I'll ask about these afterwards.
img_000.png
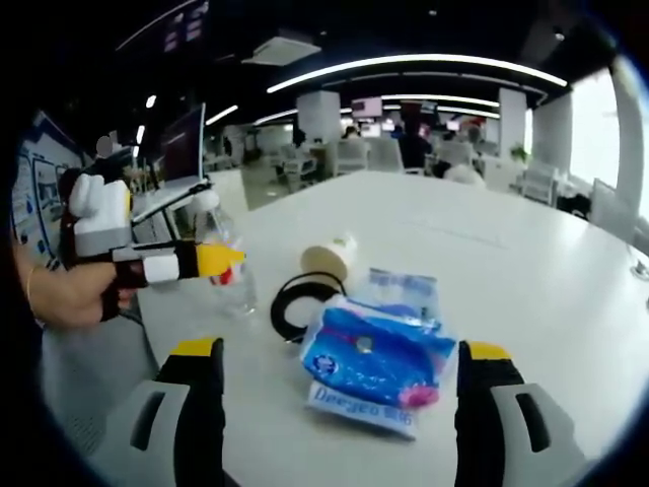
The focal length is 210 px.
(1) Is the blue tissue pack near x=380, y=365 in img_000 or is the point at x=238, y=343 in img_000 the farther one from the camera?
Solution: the point at x=238, y=343 in img_000
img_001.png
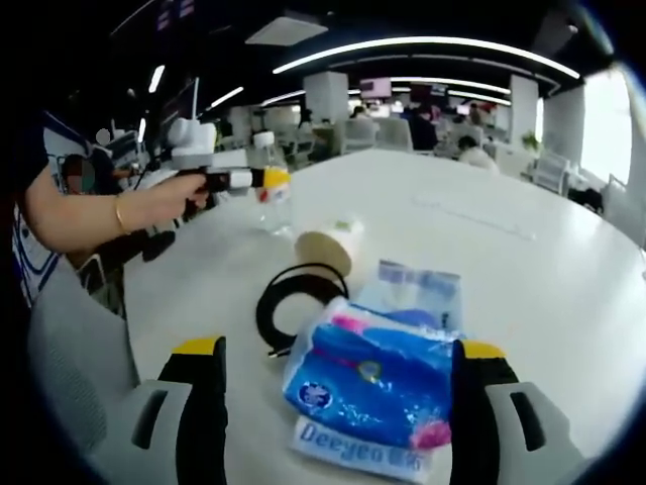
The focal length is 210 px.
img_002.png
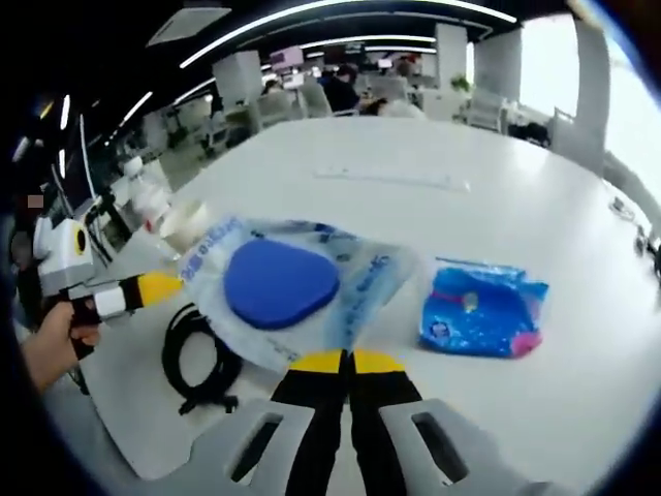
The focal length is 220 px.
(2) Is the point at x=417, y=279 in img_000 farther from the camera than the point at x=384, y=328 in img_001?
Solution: yes
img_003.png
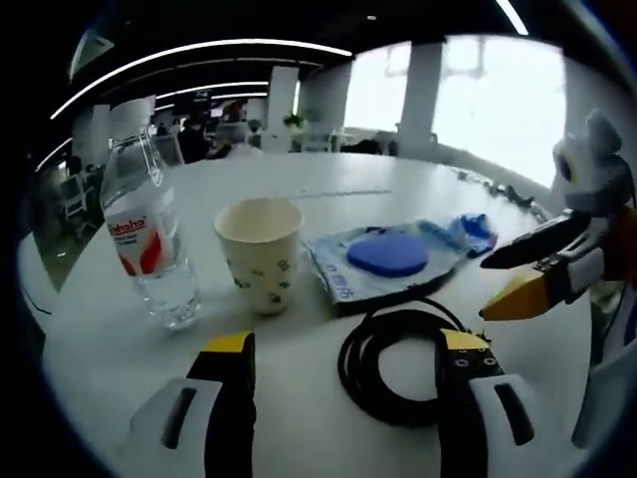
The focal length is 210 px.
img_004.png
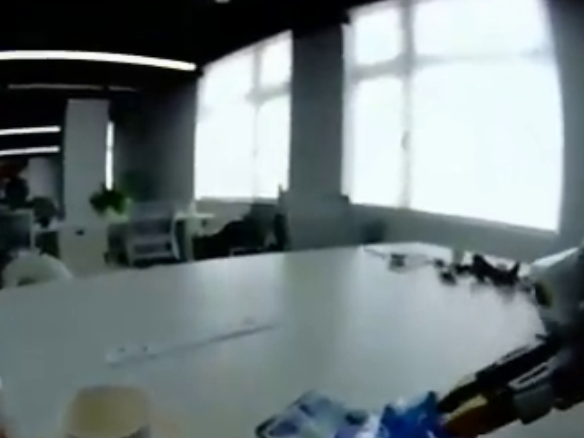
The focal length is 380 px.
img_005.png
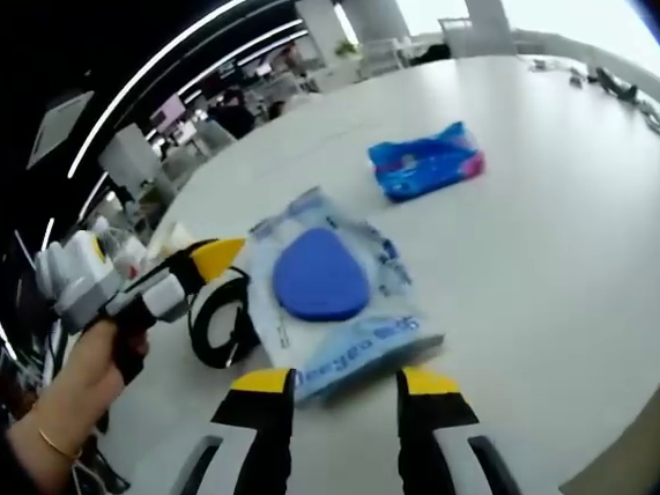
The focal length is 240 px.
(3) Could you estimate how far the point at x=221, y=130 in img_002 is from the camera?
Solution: approximately 278 centimeters
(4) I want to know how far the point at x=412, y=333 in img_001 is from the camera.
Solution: approximately 16 centimeters
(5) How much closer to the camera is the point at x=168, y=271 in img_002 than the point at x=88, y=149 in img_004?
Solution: 488 centimeters
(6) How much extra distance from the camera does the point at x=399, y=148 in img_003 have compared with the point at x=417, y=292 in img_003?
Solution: approximately 110 centimeters
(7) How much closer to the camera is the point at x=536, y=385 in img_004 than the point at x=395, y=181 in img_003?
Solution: 41 centimeters
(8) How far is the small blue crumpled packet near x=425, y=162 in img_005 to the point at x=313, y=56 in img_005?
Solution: approximately 577 centimeters
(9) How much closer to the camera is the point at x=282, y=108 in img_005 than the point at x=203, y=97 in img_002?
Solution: 130 centimeters
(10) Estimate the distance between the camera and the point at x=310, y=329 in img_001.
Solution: approximately 13 centimeters
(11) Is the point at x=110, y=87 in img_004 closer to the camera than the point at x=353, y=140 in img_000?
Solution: no
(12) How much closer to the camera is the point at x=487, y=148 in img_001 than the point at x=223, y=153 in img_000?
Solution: 285 centimeters
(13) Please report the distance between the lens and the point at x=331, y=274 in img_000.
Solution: approximately 30 centimeters
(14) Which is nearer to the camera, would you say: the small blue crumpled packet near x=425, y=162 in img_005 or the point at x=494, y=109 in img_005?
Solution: the small blue crumpled packet near x=425, y=162 in img_005
